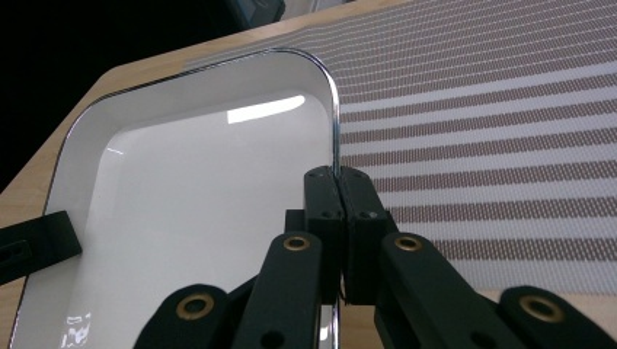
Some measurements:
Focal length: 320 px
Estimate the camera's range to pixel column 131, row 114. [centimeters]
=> approx. 18.2 centimeters
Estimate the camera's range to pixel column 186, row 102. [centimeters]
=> approx. 17.8 centimeters
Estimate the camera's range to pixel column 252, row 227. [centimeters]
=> approx. 13.9 centimeters
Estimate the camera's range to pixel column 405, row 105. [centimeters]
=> approx. 24.4 centimeters
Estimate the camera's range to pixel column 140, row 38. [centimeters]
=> approx. 111.5 centimeters
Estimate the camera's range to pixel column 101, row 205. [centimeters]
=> approx. 17.4 centimeters
